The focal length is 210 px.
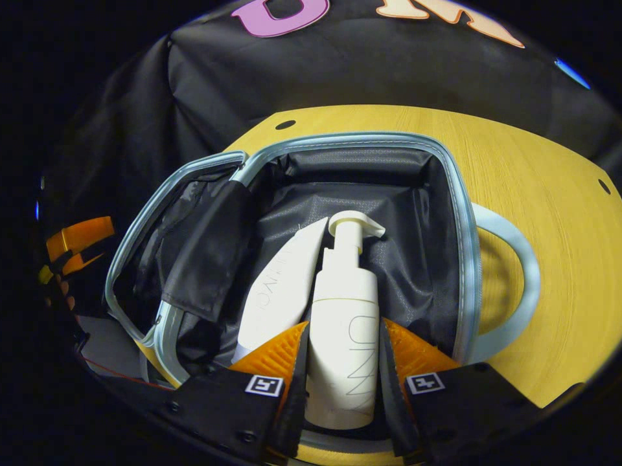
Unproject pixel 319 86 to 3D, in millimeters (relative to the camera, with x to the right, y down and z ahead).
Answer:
(2, -518, 498)

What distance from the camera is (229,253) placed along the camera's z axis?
21.5 centimetres

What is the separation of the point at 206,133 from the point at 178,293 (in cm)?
92.3

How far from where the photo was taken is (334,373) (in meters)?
0.092

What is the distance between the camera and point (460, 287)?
101 millimetres

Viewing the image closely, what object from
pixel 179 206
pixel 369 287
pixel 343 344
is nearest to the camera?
pixel 343 344

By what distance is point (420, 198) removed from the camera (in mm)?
213

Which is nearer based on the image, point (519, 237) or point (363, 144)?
point (519, 237)

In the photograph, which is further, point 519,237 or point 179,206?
point 179,206

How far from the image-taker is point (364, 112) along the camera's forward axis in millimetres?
458

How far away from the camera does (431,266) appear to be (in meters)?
0.162

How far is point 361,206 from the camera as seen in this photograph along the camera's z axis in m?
0.237

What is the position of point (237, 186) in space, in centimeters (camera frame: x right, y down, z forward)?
(-8.9, -6.3, 23.4)

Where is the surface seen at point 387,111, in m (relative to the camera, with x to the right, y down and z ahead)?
(0.186, -0.369, 0.437)

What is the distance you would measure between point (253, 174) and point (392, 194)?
0.180 m

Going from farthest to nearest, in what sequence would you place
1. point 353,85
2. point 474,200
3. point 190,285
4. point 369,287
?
point 353,85 > point 474,200 > point 190,285 > point 369,287

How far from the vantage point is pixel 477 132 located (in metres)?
0.299

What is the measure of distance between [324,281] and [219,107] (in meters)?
0.956

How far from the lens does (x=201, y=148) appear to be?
0.789 m

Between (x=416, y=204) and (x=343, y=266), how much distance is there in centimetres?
13.8

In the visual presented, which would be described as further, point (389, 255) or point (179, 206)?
point (179, 206)

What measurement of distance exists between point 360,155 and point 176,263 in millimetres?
240

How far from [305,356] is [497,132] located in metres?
0.590
